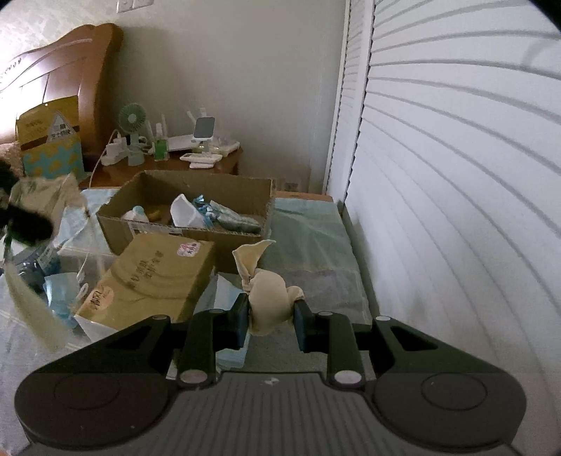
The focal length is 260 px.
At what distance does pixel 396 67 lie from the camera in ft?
0.813

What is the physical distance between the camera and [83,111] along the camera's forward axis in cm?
66.6

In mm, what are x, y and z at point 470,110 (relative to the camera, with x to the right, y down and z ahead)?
(142, -94, 128)

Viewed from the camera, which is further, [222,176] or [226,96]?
[226,96]

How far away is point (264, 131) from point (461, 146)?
0.859m

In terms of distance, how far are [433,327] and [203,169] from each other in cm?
71.2

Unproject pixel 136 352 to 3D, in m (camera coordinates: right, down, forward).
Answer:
(-0.038, 0.031, 0.062)

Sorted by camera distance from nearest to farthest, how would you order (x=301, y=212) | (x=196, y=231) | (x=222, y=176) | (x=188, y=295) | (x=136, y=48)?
(x=188, y=295)
(x=196, y=231)
(x=222, y=176)
(x=301, y=212)
(x=136, y=48)

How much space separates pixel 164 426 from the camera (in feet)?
0.128

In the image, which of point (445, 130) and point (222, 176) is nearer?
point (445, 130)

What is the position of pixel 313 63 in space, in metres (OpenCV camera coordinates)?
(0.147, -0.623, 0.754)

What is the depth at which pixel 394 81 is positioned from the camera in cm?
25.7

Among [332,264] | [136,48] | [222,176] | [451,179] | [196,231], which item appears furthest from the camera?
[136,48]

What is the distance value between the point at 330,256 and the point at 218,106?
31.06 inches

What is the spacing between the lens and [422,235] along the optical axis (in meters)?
0.207

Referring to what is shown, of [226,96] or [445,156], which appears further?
[226,96]

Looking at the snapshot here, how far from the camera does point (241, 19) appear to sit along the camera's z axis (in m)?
0.671

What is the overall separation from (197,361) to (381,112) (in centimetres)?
37.1

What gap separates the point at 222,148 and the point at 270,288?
78.6 centimetres

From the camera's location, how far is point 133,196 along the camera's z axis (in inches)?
14.47

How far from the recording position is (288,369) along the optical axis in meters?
0.214

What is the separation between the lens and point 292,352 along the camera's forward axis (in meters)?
0.228

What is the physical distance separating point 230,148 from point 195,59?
1.274 ft
